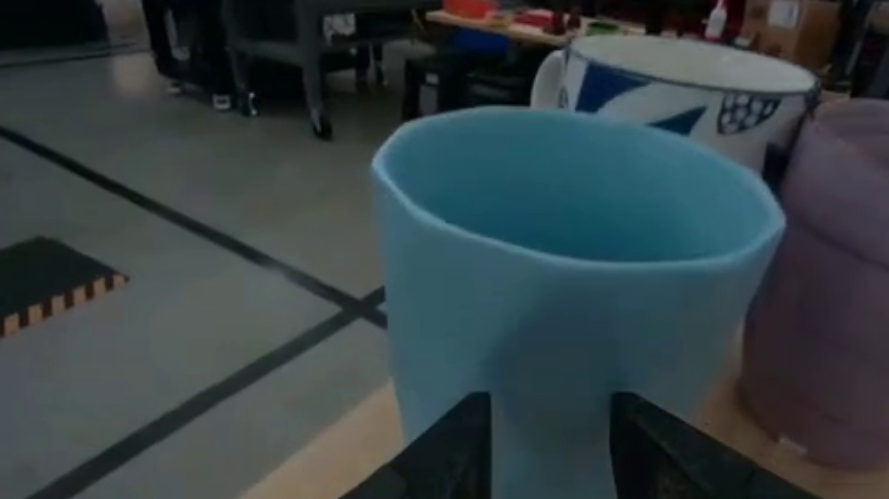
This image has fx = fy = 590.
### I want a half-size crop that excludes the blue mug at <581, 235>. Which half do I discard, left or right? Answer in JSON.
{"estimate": "right"}

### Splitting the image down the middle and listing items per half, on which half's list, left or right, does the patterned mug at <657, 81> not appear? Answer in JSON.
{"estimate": "left"}

